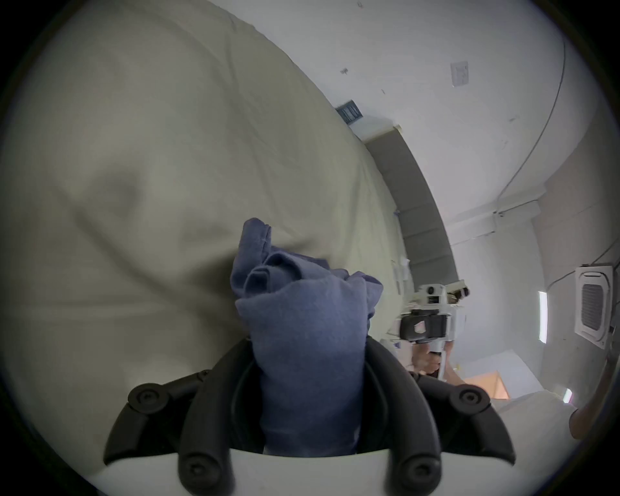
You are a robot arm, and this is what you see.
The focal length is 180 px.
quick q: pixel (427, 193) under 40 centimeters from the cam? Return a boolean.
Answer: false
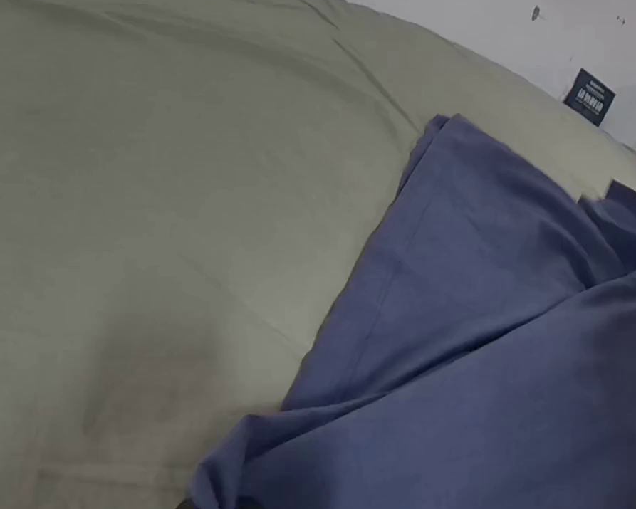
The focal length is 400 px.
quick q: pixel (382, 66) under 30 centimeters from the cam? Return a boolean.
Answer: false
